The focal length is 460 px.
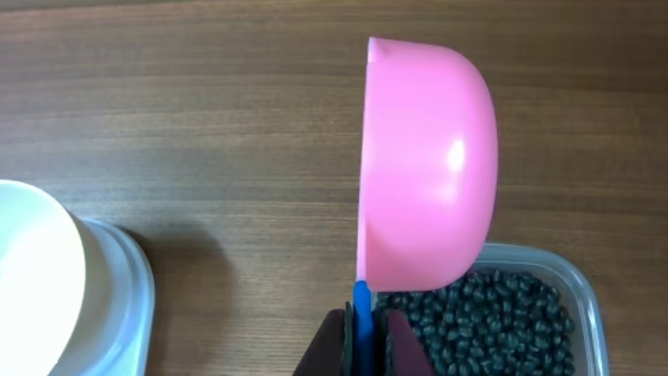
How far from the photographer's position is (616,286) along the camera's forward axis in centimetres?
35.3

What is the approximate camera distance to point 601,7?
1.417 ft

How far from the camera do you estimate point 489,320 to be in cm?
30.8

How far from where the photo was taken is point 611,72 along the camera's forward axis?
409 millimetres

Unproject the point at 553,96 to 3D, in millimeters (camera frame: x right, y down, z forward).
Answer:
(208, -87, 411)

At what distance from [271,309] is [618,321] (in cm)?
27.8

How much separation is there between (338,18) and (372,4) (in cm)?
3.9

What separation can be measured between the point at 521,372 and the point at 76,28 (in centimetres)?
55.3

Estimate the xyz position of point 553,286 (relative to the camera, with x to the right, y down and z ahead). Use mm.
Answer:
(156, 70, 314)

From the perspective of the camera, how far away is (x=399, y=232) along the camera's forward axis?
0.091 m

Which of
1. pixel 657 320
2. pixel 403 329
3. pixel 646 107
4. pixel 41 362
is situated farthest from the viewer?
pixel 646 107

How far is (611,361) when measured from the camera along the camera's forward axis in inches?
13.30

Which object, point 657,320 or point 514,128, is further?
point 514,128

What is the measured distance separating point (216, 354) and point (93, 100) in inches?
11.40

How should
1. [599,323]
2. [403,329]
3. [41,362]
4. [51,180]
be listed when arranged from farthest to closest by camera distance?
[51,180]
[41,362]
[599,323]
[403,329]

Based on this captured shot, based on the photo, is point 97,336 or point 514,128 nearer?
point 97,336

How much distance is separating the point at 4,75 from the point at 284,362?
432 millimetres

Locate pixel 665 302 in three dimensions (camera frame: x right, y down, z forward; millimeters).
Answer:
(264, 91, 344)

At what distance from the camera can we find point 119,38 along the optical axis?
50.2 centimetres

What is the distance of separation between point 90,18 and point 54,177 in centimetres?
18.8

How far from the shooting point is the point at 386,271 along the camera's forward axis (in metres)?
0.096

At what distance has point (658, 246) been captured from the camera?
1.172ft

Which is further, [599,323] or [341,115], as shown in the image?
[341,115]
